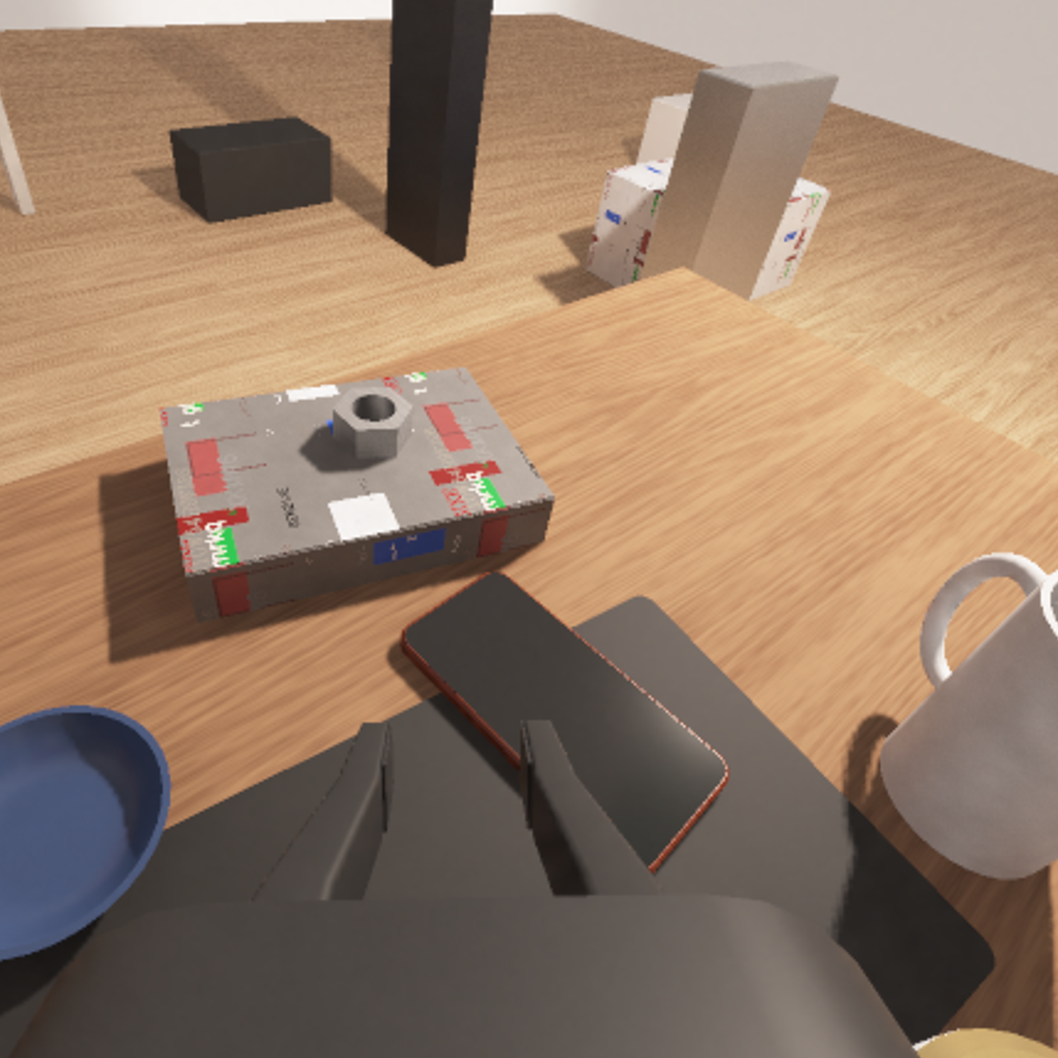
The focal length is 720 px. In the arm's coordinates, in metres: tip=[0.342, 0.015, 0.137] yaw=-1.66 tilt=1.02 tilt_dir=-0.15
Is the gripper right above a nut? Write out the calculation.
Nut: at (373, 435)
Spot straight below the gripper: (415, 960)
Gap right in the picture ≈ -0.033 m
Gap up in the picture ≈ 0.231 m
Picture right, in the arm's axes = (cos(yaw), sin(yaw)) = (cos(-1.66), sin(-1.66)) = (-0.089, -0.996)
Picture up, in the arm's axes = (-sin(yaw), cos(yaw)) = (0.996, -0.089)
Move = gap right × picture right + gap up × picture up = -0.033 × (-0.089, -0.996) + 0.231 × (0.996, -0.089) = (0.233, 0.012) m
Target = tip + move = (0.342, 0.015) + (0.233, 0.012) = (0.575, 0.027) m
Length of the move = √(0.233² + 0.012²) = 0.233 m
Lined up (within 0.02 m)? 0.233 ≥ 0.02, so no
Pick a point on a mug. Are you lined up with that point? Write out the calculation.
Mug: at (1054, 721)
Spot straight below the gripper: (415, 960)
Gap right in the picture ≈ 0.212 m
Gap up in the picture ≈ 0.052 m
Picture right, in the arm's axes = (cos(yaw), sin(yaw)) = (cos(-1.66), sin(-1.66)) = (-0.089, -0.996)
Picture up, in the arm's axes = (-sin(yaw), cos(yaw)) = (0.996, -0.089)
Move = gap right × picture right + gap up × picture up = 0.212 × (-0.089, -0.996) + 0.052 × (0.996, -0.089) = (0.033, -0.216) m
Target = tip + move = (0.342, 0.015) + (0.033, -0.216) = (0.375, -0.201) m
Length of the move = √(0.033² + (-0.216)²) = 0.219 m
Lined up (within 0.02 m)? 0.219 ≥ 0.02, so no
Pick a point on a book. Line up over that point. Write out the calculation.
Book: at (336, 506)
Spot straight below the gripper: (415, 960)
Gap right in the picture ≈ -0.048 m
Gap up in the picture ≈ 0.191 m
Picture right, in the arm's axes = (cos(yaw), sin(yaw)) = (cos(-1.66), sin(-1.66)) = (-0.089, -0.996)
Picture up, in the arm's axes = (-sin(yaw), cos(yaw)) = (0.996, -0.089)
Move = gap right × picture right + gap up × picture up = -0.048 × (-0.089, -0.996) + 0.191 × (0.996, -0.089) = (0.195, 0.031) m
Target = tip + move = (0.342, 0.015) + (0.195, 0.031) = (0.537, 0.046) m
Length of the move = √(0.195² + 0.031²) = 0.197 m
Already lined up (within 0.02 m)? 0.197 ≥ 0.02, so no
